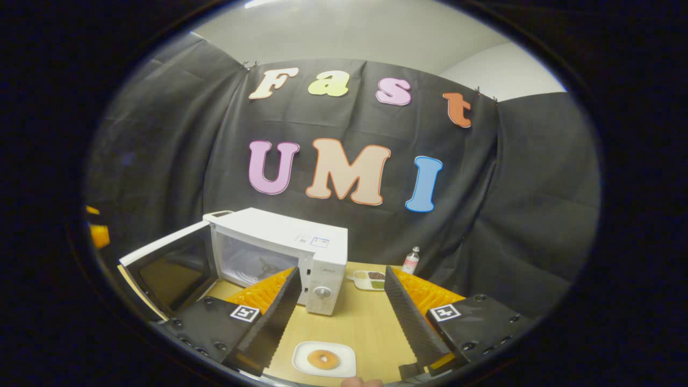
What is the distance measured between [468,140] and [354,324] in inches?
43.97

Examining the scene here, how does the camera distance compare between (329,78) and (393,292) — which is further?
(329,78)

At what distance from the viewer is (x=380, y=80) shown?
2.424 feet

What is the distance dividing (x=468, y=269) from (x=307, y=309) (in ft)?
3.014

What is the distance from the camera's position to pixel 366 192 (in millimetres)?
805

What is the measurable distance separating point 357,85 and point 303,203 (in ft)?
2.517

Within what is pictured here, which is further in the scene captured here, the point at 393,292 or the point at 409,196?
the point at 409,196

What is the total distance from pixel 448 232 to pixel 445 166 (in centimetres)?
41.6

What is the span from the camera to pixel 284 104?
767 millimetres

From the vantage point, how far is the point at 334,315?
16.79 inches

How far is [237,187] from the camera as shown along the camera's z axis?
821 millimetres

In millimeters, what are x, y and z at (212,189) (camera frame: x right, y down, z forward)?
(-797, -52, 813)

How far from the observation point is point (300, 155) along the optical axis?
0.794m

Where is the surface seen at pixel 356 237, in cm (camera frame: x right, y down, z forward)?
(5.9, 22.9, 83.2)

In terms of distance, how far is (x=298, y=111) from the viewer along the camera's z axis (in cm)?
77.0

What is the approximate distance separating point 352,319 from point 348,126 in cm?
89.9

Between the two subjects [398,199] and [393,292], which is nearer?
[393,292]

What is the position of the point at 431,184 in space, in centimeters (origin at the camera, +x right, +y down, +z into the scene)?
(43.8, -7.1, 79.5)

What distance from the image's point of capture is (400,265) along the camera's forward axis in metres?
0.852

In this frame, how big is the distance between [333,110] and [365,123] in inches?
6.94

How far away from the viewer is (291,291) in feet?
0.360
